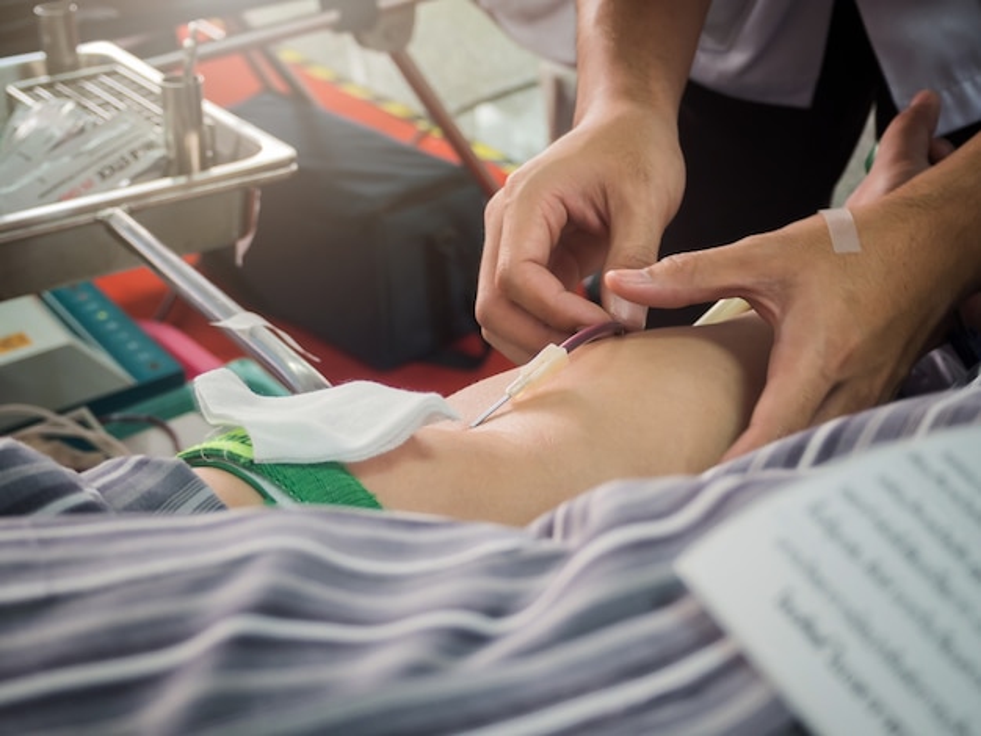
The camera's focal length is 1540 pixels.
Work out how far the black bag is from the camera's viewpoint. [inches] -> about 59.5 in
Work out how far the medical instrument at (x=549, y=364) is from the camera's viewpoint. [inches] -> about 28.4 in
Work out how far the medical tape at (x=260, y=321) is from the camera's viewpoint. [inches] -> about 29.4 in
Work out how far the green cloth at (x=281, y=475) is from the camera's viewpoint. [inches] -> about 24.3 in
Work out how far the white cloth at (x=320, y=418) is from the camera's viewpoint. [inches] -> about 25.2 in
Work out how far pixel (x=789, y=249) is from the camera's viewpoint. [inches] -> about 28.8 in
